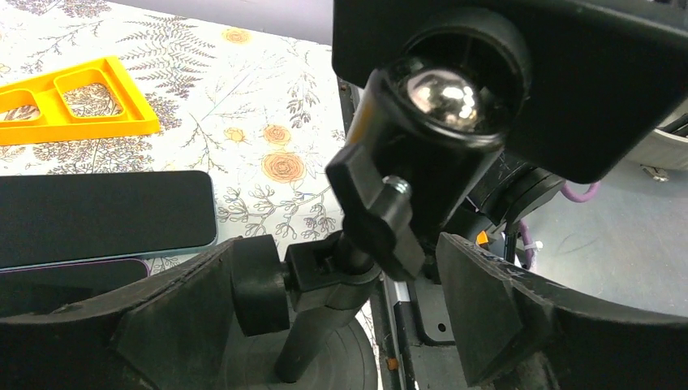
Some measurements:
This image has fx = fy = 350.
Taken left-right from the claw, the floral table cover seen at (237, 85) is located 4 in left.
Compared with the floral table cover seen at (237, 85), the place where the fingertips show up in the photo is lower.
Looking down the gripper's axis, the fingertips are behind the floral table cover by 10 in.
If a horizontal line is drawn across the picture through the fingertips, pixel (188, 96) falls above it.
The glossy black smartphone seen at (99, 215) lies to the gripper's left.
